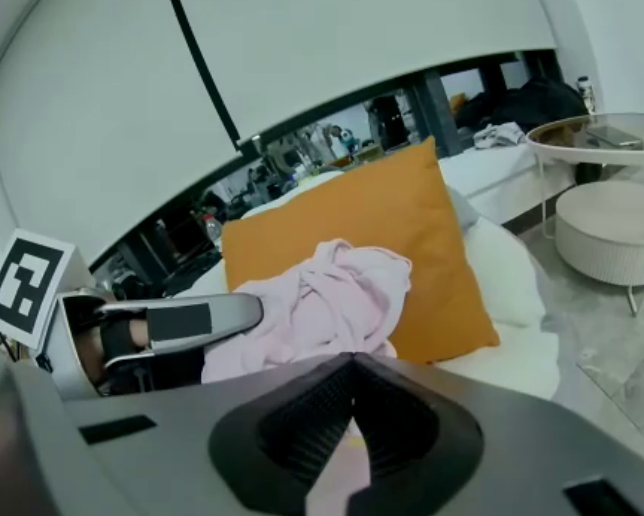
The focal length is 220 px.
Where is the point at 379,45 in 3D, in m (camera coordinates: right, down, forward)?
(0.180, -0.776, 0.604)

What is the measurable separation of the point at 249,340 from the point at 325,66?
88.8cm

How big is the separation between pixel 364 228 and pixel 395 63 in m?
0.76

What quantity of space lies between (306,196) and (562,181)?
1.11 metres

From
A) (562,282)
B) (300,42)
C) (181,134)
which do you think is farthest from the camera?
(181,134)

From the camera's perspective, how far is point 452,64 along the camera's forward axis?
74.6 centimetres

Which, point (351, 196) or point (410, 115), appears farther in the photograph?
point (410, 115)

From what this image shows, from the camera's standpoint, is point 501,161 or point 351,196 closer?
point 351,196

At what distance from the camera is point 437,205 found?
31.2 cm

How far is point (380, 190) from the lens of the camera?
339 mm

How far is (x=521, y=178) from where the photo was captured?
61.9 cm

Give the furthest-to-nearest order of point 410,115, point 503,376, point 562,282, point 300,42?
point 410,115 > point 300,42 > point 562,282 > point 503,376

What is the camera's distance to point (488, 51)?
22.10 inches

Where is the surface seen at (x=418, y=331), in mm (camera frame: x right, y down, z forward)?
(142, 114, 313)

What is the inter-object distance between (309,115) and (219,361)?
38.33 inches

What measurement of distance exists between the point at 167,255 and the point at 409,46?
1519 millimetres

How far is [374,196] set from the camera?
0.34 m

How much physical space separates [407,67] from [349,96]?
0.876 ft

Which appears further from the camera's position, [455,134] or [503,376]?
[455,134]

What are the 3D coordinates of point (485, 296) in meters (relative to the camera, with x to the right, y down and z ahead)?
(0.273, 0.070, 0.320)

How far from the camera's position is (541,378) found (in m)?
0.20

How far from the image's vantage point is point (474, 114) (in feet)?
2.94

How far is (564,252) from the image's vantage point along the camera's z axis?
452 millimetres
